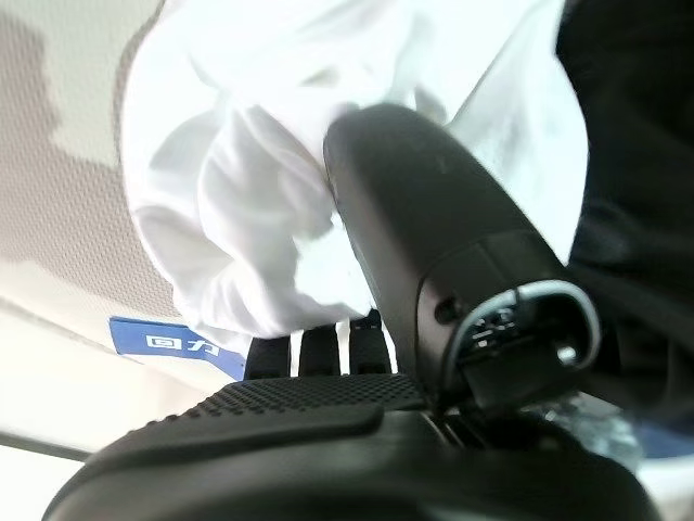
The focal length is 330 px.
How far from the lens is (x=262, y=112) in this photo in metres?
0.112

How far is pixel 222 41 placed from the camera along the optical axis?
0.109 meters

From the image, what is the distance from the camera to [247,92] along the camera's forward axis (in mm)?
112

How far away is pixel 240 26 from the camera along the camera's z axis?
0.352 ft

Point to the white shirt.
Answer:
(260, 197)
